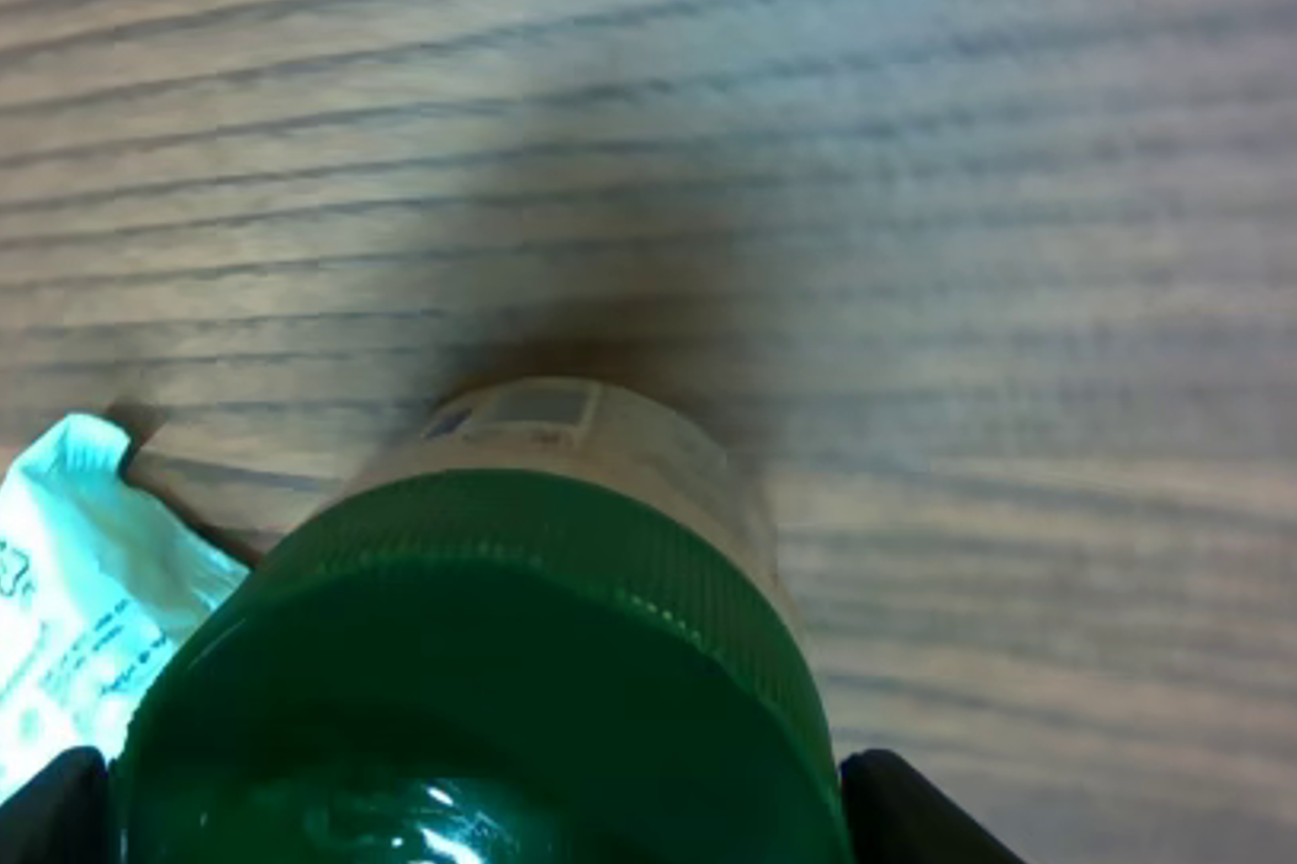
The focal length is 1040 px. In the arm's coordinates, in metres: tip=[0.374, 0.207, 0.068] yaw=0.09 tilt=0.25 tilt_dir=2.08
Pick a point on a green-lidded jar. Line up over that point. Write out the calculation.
Green-lidded jar: pixel (482, 801)
Spot straight below the gripper: (511, 809)
Gap right in the image ≈ -0.001 m
Gap up in the image ≈ 0.009 m
Image right, in the arm's axes = (cos(yaw), sin(yaw)) = (cos(0.09), sin(0.09)) = (0.996, 0.090)
Image up, in the arm's axes = (-sin(yaw), cos(yaw)) = (-0.090, 0.996)
Move = gap right * image right + gap up * image up = -0.001 * (0.996, 0.090) + 0.009 * (-0.090, 0.996) = (-0.002, 0.009) m
Goal = tip + move = (0.374, 0.207) + (-0.002, 0.009) = (0.372, 0.216) m
Length of the move = sqrt((-0.002)^2 + 0.009^2) = 0.009 m
Lined up to begin with (within 0.02 m)? 0.009 < 0.02, so yes
